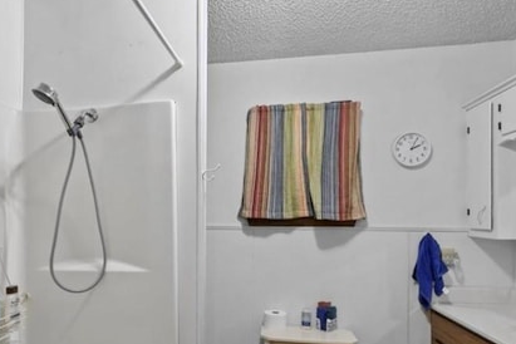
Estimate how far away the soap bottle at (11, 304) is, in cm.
170.7
